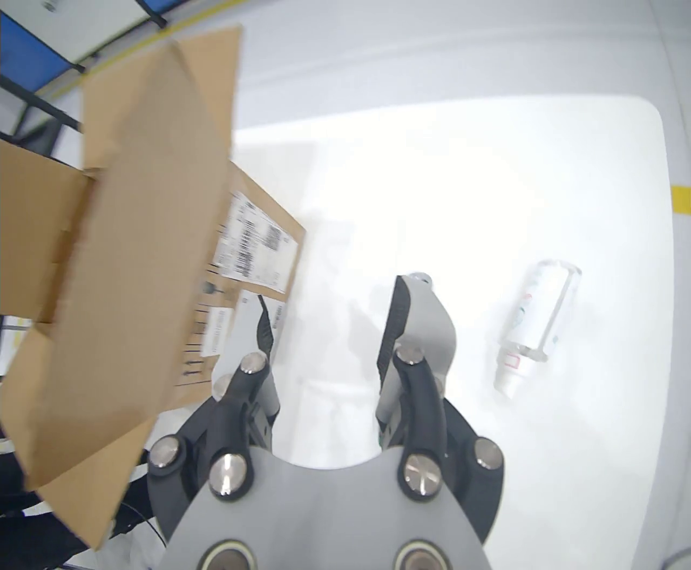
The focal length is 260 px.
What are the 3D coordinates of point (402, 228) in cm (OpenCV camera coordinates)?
(8.4, -6.6, 33.7)

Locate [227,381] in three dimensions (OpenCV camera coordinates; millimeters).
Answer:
(-35, 33, 83)

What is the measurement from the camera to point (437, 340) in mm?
87

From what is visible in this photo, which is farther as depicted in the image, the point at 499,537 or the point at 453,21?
the point at 453,21

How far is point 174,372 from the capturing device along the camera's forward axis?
0.220 m

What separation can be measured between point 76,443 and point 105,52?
3.520 meters

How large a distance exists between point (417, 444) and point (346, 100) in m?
1.412

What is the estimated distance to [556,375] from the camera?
0.251m

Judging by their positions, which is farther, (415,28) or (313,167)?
(415,28)

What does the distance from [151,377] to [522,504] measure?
36.0 centimetres

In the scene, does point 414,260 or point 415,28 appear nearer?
point 414,260

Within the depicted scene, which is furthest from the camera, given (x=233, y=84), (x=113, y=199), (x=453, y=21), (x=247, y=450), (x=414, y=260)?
(x=453, y=21)

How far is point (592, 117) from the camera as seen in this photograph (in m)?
0.278

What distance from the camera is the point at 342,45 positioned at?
49.86 inches

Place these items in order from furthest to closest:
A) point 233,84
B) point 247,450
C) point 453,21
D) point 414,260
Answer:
point 453,21, point 414,260, point 233,84, point 247,450

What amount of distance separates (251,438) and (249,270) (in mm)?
239

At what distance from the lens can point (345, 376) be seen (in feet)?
1.075

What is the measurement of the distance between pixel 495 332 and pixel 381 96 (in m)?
1.207

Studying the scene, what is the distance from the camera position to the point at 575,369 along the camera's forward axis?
246 millimetres

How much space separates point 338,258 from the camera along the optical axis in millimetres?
361

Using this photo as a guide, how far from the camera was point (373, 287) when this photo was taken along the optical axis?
336 millimetres

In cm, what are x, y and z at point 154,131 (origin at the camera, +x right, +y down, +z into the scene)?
(-10.2, -8.3, 14.0)

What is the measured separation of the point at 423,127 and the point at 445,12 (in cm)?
135.2
